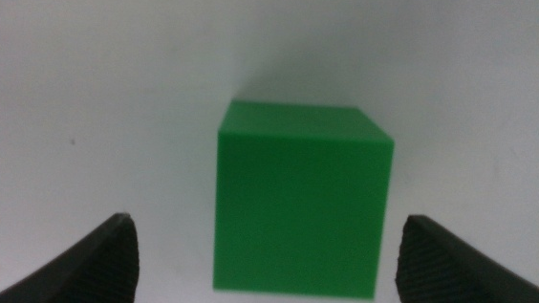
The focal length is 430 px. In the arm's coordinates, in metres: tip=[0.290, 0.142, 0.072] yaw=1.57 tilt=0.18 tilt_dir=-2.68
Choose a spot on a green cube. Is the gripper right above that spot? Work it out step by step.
Green cube: at (303, 197)
Where the gripper would land: (270, 235)
Offset right in the picture ≈ 0.010 m
Offset up in the picture ≈ 0.011 m
Picture right, in the arm's axes = (cos(yaw), sin(yaw)) = (cos(1.57), sin(1.57)) = (0.001, 1.000)
Picture up, in the arm's axes = (-sin(yaw), cos(yaw)) = (-1.000, 0.001)
Move = offset right × picture right + offset up × picture up = 0.010 × (0.001, 1.000) + 0.011 × (-1.000, 0.001) = (-0.011, 0.010) m
New position = tip + move = (0.290, 0.142) + (-0.011, 0.010) = (0.279, 0.152) m
Length of the move = √((-0.011)² + 0.010²) = 0.015 m
Lined up (within 0.02 m)? 0.015 < 0.02, so yes
